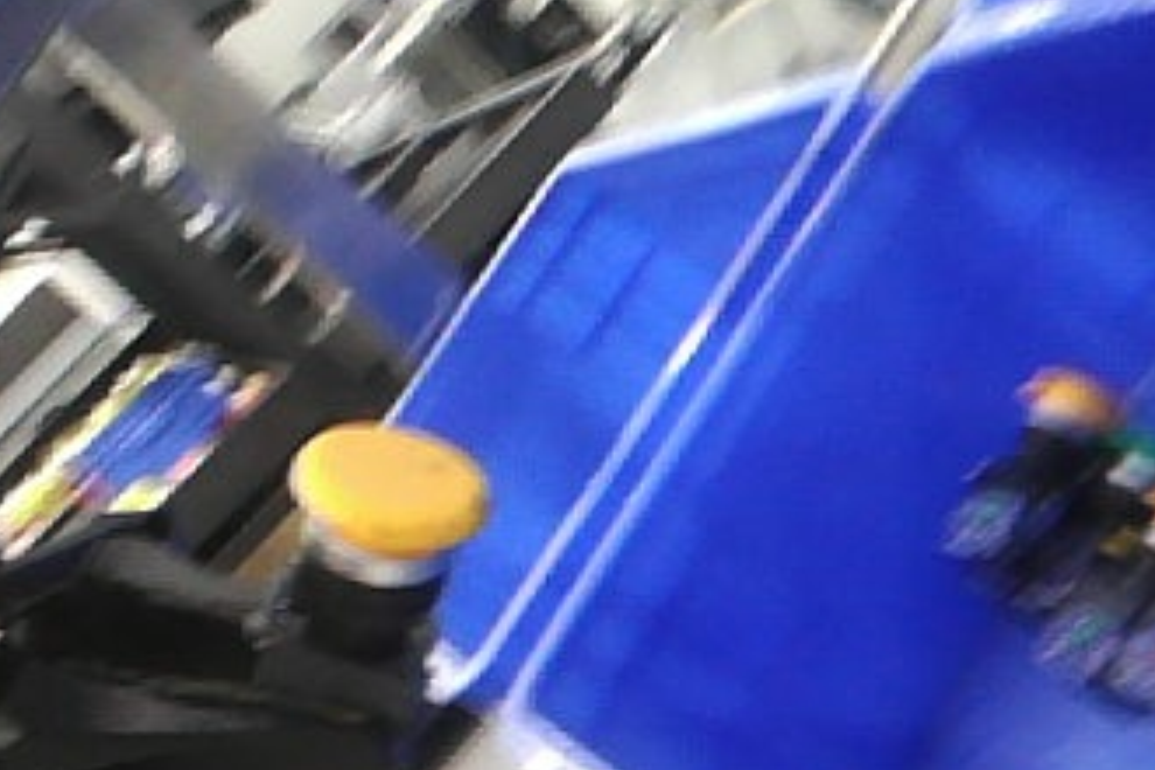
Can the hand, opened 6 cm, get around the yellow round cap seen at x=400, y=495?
Yes.
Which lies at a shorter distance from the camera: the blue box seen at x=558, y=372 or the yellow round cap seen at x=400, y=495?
The yellow round cap.
